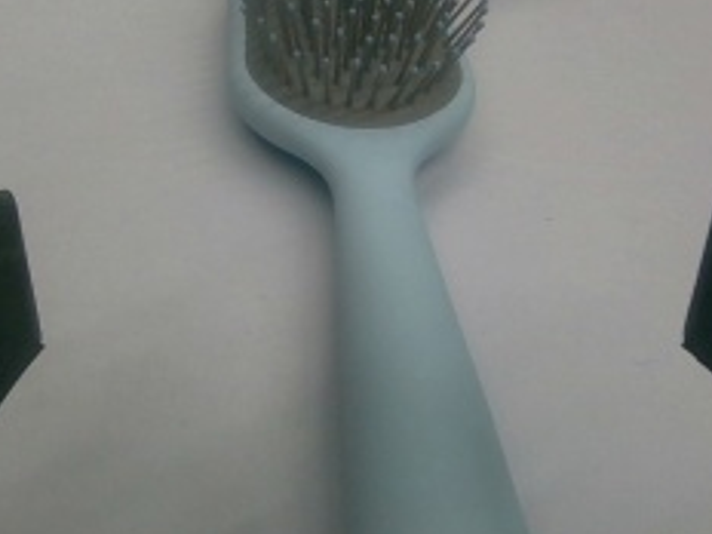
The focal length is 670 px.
- pixel (593,69)–the pale-blue plastic hairbrush near (400,271) distance: 5.2 inches
- lens-to-pale-blue plastic hairbrush near (400,271) distance: 5.7 inches
- more distant of pixel (593,69) / pixel (130,170): pixel (593,69)
- pixel (425,90) range from camera: 7.3 inches
- nearest pick (pixel (526,421), pixel (118,130)): pixel (526,421)
- lens-to-pixel (53,385) distance: 5.5 inches
